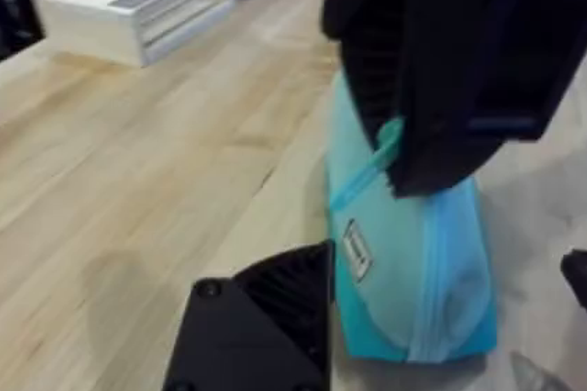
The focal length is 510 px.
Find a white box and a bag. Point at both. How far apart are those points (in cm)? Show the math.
White box: pixel (139, 9), depth ≈ 50.0 cm
Bag: pixel (417, 274), depth ≈ 20.9 cm
Offset across the image ≈ 32.9 cm
Depth offset = 50.0 − 20.9 = 29.1 cm
Straight-line distance = √(offset across the image² + depth offset²) = √(32.9² + 29.1²) = 43.9 cm
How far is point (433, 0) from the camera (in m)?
0.13
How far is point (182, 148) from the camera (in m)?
0.42
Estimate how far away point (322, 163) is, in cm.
40.8
